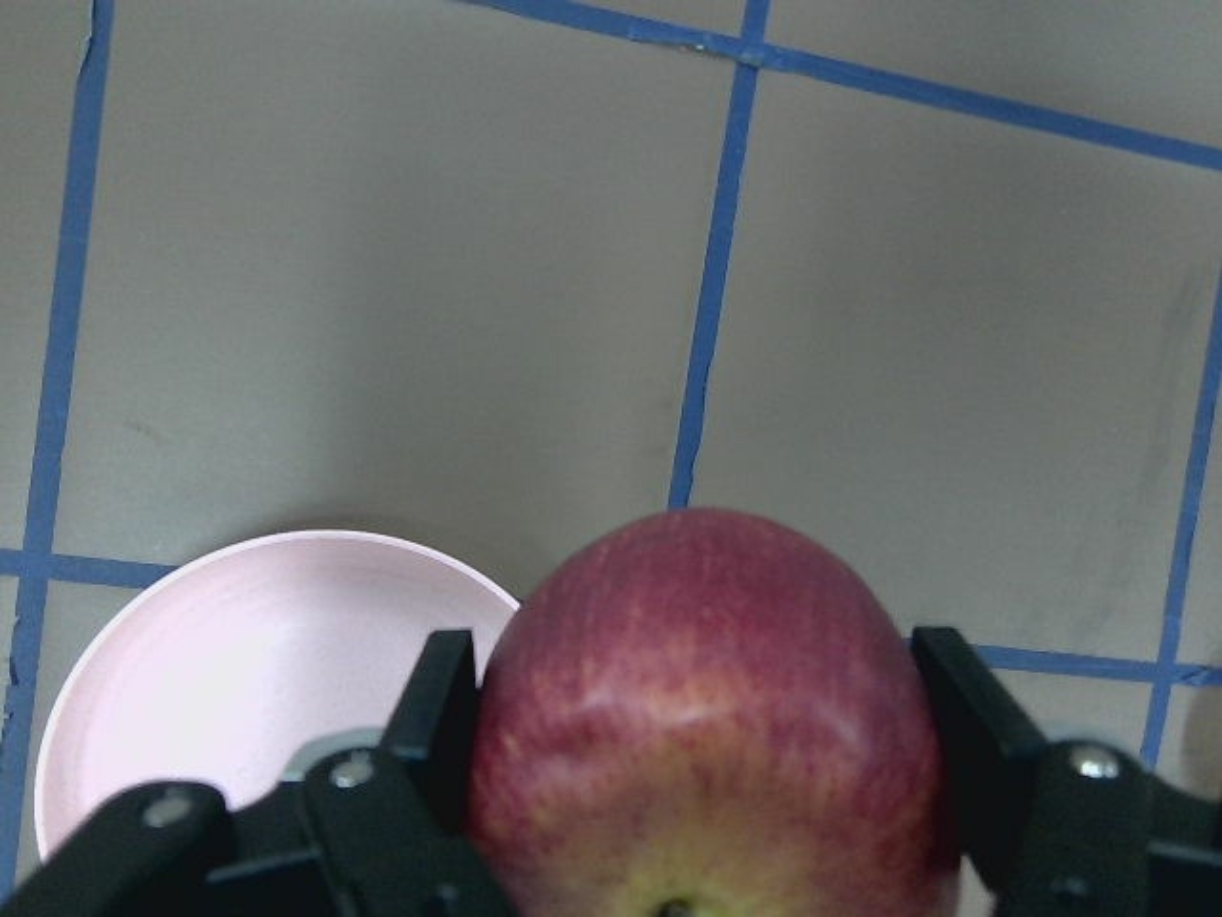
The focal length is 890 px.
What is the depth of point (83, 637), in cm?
33.6
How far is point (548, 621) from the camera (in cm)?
13.3
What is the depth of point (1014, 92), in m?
0.38
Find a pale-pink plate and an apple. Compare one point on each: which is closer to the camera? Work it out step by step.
Pale-pink plate: pixel (281, 640), depth ≈ 34.4 cm
Apple: pixel (707, 740), depth ≈ 11.4 cm
Comparison: 11.4 < 34.4
Closer: apple
